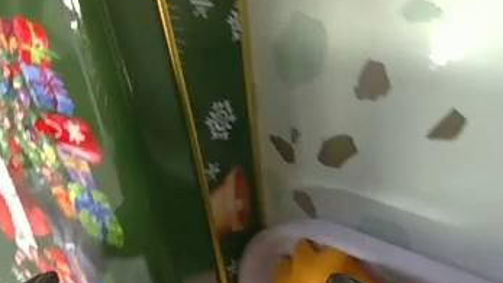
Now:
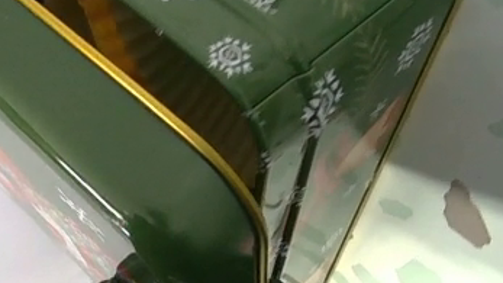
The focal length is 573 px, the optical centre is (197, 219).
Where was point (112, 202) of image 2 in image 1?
moved
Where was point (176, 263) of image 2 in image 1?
moved
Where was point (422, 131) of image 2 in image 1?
out of view
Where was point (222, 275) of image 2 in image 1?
moved
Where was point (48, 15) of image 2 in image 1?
out of view
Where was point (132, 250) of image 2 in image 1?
moved
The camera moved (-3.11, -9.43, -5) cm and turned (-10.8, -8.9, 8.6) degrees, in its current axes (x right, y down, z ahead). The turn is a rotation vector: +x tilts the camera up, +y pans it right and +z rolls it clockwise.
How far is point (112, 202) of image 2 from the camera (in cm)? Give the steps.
In image 1: it moved, so can't triangulate
Depth ≈ 9.1 cm
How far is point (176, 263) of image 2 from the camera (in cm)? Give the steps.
In image 1: it moved, so can't triangulate
Depth ≈ 9.4 cm
